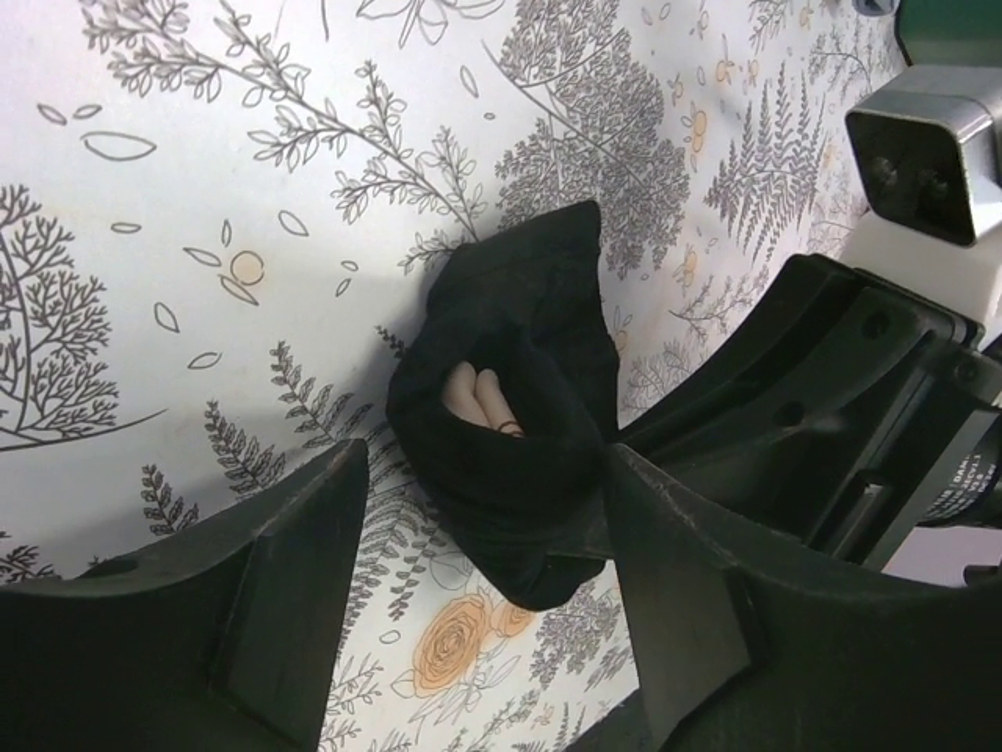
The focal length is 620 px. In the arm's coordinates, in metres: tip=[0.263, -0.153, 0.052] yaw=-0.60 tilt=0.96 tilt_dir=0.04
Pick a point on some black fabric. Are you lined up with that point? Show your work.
Black fabric: pixel (512, 306)
Where the gripper would land if lowered vertically: (429, 433)
Offset right in the image ≈ 0.028 m
Offset up in the image ≈ 0.029 m
Image right, in the arm's axes = (cos(yaw), sin(yaw)) = (cos(-0.60), sin(-0.60)) = (0.825, -0.565)
Image up, in the arm's axes = (-sin(yaw), cos(yaw)) = (0.565, 0.825)
Move = offset right · image right + offset up · image up = 0.028 · (0.825, -0.565) + 0.029 · (0.565, 0.825) = (0.039, 0.008) m
Target = tip + move = (0.263, -0.153) + (0.039, 0.008) = (0.302, -0.145) m
Length of the move = √(0.039² + 0.008²) = 0.040 m
Lined up (within 0.02 m)? 0.040 ≥ 0.02, so no
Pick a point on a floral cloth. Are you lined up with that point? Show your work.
Floral cloth: pixel (241, 180)
Where the gripper would land if lowered vertically: (429, 433)
Offset right in the image ≈ -0.034 m
Offset up in the image ≈ 0.064 m
Image right, in the arm's axes = (cos(yaw), sin(yaw)) = (cos(-0.60), sin(-0.60)) = (0.825, -0.565)
Image up, in the arm's axes = (-sin(yaw), cos(yaw)) = (0.565, 0.825)
Move = offset right · image right + offset up · image up = -0.034 · (0.825, -0.565) + 0.064 · (0.565, 0.825) = (0.008, 0.072) m
Target = tip + move = (0.263, -0.153) + (0.008, 0.072) = (0.271, -0.081) m
Length of the move = √(0.008² + 0.072²) = 0.072 m
Lined up (within 0.02 m)? 0.072 ≥ 0.02, so no
